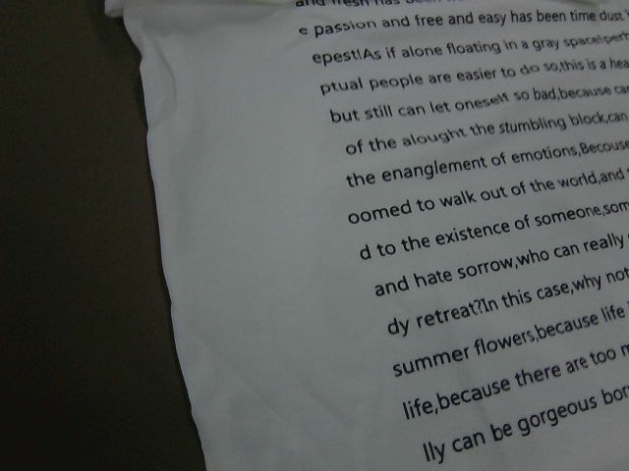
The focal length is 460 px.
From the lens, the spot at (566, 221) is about 26.3 cm away.
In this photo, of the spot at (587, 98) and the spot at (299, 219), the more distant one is the spot at (587, 98).
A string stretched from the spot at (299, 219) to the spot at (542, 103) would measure 17.0 cm.
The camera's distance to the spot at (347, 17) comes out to 27.2 cm.
